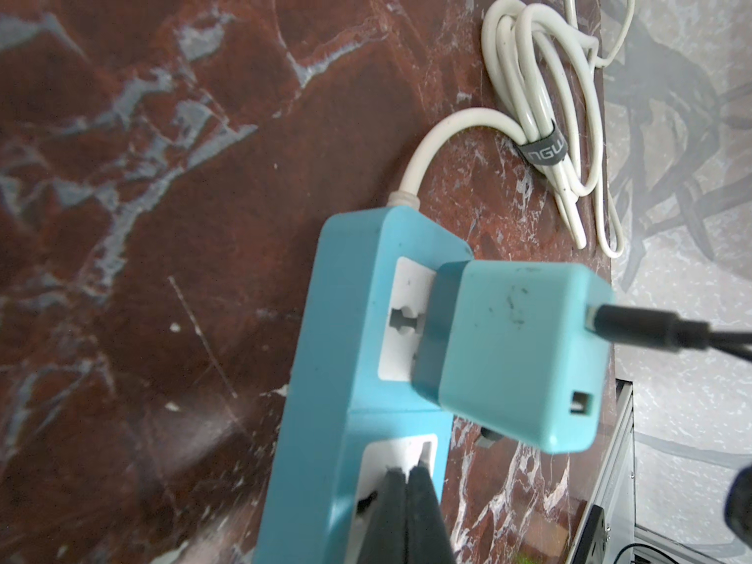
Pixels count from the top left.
- Judging by the image, how wide do you think the teal plug block located at x=513, y=362 is?
(A) 2.5 centimeters (B) 4.8 centimeters
- (B) 4.8 centimeters
